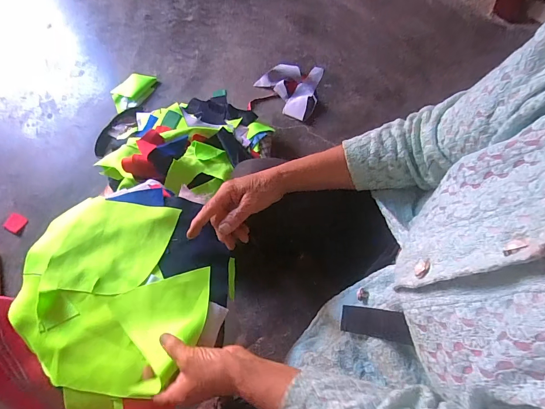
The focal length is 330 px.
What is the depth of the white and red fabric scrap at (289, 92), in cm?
108.9
